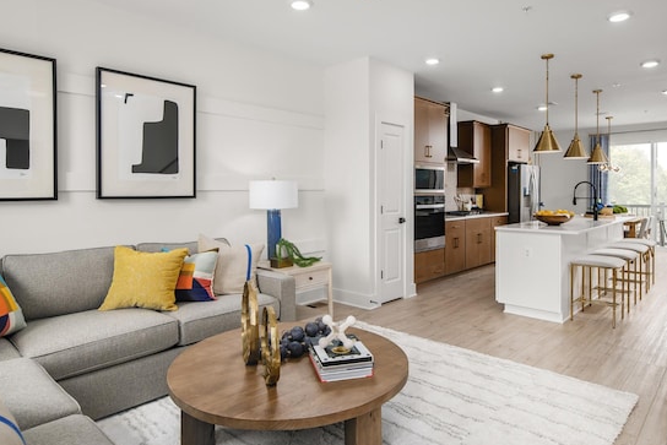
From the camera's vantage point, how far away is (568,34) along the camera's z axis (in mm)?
4027

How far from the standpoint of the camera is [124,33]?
337 centimetres

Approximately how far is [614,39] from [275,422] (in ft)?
14.6

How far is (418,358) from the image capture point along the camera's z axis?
3.21 m

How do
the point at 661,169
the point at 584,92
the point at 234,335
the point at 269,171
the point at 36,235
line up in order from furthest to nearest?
the point at 661,169, the point at 584,92, the point at 269,171, the point at 36,235, the point at 234,335

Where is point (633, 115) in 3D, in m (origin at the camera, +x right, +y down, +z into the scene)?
(5.37, -1.91, 8.18)

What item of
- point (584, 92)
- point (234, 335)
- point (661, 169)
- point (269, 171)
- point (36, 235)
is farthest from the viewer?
point (661, 169)

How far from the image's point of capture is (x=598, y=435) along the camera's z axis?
2183mm

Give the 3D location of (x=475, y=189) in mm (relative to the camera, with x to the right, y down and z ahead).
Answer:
(2560, -596, 8206)

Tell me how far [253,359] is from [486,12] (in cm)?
308

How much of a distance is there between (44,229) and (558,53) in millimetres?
4743

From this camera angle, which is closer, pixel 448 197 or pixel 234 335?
pixel 234 335

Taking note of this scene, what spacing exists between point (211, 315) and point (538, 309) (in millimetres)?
3106

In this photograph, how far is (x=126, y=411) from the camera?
245 cm

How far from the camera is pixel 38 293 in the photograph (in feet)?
8.61

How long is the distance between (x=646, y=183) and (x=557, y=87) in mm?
4697

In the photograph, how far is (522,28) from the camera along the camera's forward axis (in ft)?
12.6

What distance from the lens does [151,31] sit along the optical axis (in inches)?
139

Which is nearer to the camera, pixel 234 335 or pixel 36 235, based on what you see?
pixel 234 335

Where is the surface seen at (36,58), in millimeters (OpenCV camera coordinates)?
(-1890, -1043, 2899)

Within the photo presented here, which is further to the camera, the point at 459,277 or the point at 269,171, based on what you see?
the point at 459,277

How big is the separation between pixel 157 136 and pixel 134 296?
52.9 inches

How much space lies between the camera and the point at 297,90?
15.3 ft
